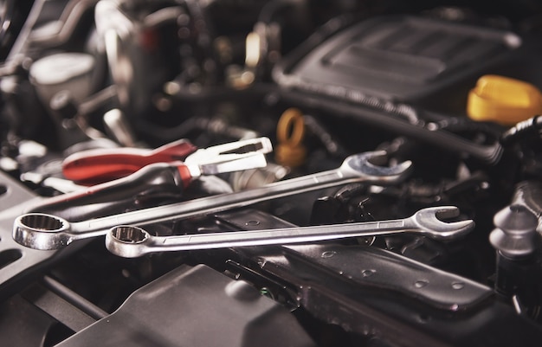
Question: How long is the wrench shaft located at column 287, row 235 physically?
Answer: Maybe 19.3 cm.

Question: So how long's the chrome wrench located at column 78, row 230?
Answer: Roughly 22.5 cm.

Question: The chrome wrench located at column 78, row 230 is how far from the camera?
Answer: The camera is 56.2 cm from the chrome wrench located at column 78, row 230.

